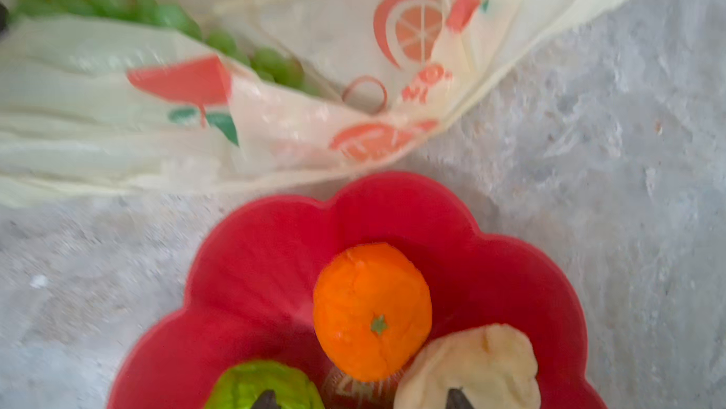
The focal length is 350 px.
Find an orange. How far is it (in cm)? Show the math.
Location: (373, 311)
Endpoints: (326, 354), (415, 266)
Apparent size = √((415 - 326)² + (354 - 266)²) = 125 px
Physical size ≈ 6.2 cm
Depth = focal length × physical size / apparent size = 350 × 6.2 / 125 = 17.4 cm
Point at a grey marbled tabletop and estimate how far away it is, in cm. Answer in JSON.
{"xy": [690, 197], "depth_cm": 26.2}
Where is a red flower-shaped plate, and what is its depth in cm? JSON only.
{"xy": [256, 252], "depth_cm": 19.5}
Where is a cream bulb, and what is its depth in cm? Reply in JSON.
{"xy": [484, 372], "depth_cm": 16.6}
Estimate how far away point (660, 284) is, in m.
0.250
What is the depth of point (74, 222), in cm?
22.8
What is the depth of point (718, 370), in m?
0.242
